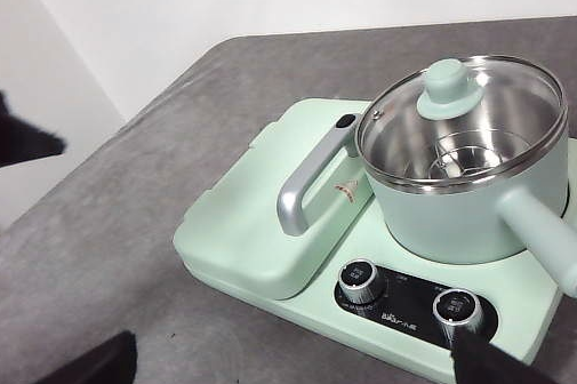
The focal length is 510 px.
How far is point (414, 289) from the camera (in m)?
0.410
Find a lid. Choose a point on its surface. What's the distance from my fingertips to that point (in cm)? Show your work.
Where the fingertips would meet: at (297, 346), depth ≈ 12.3 cm
Lid: at (461, 126), depth ≈ 38.8 cm
Forward = object depth - fingertip depth = 38.8 - 12.3 = 26.5 cm
Right of the fingertips ≈ 12.5 cm
Down from the fingertips ≈ -10.2 cm
Straight-line distance = √(forward² + right² + down²) = √(26.5² + 12.5² + (-10.2)²) = 31.0 cm
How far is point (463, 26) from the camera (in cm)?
78.2
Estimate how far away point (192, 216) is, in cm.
53.9
